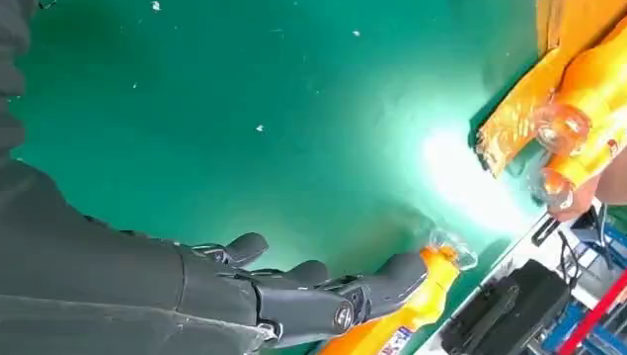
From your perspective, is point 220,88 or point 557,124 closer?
point 220,88

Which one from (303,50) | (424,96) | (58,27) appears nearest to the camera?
(58,27)

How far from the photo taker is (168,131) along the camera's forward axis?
23.1 centimetres

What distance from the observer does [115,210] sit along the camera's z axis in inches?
9.44

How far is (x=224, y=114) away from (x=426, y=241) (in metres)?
0.37

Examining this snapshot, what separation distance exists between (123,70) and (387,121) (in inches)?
8.16

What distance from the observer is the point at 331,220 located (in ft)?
1.24

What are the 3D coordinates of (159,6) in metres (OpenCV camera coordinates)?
(-0.070, -0.077, 0.190)

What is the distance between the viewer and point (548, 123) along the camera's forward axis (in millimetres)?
452

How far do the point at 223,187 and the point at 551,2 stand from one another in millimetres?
337

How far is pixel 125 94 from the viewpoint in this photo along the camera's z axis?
205 millimetres

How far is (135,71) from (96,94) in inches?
0.81

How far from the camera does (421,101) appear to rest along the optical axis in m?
0.35

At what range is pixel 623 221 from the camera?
2296mm

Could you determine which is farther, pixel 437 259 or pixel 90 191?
pixel 437 259

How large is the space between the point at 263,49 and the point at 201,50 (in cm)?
3.6

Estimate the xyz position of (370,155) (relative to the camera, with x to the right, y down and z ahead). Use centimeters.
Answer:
(4.8, -1.8, 35.6)

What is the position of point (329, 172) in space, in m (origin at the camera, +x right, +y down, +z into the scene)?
(0.012, -0.004, 0.336)

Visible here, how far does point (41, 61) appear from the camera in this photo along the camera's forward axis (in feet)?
0.58

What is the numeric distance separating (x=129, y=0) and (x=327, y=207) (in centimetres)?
22.6

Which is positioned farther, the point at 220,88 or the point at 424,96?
the point at 424,96

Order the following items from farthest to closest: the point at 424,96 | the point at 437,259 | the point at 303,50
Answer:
the point at 437,259, the point at 424,96, the point at 303,50

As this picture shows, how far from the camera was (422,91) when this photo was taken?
34.7 cm
